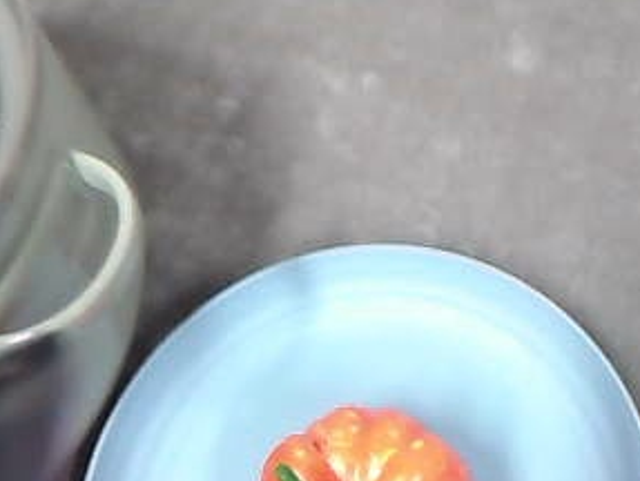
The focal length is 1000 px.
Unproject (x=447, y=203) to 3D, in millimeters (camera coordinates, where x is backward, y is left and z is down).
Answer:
(-438, -56, -16)

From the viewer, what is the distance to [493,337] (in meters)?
0.395

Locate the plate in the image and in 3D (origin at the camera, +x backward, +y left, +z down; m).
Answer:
[569, 410], at (-0.376, -0.094, 0.064)

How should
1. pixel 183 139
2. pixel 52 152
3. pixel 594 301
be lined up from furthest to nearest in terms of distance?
1. pixel 183 139
2. pixel 594 301
3. pixel 52 152

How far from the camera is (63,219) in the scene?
1.060 feet

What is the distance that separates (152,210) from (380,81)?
0.123 meters

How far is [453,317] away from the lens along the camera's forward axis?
15.80 inches

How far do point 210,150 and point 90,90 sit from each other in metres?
0.075

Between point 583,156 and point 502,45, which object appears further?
point 502,45

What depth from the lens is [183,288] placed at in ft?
1.426

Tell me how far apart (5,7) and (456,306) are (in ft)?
0.653

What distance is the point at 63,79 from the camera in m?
0.345

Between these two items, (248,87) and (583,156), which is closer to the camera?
(583,156)

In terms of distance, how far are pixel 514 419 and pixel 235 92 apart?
0.687 feet

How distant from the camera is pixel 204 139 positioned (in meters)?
0.475

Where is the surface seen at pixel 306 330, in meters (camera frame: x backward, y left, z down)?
(-0.409, 0.005, 0.036)

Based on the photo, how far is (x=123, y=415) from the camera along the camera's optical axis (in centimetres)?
38.3

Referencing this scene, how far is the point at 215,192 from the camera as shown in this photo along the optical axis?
0.458 metres
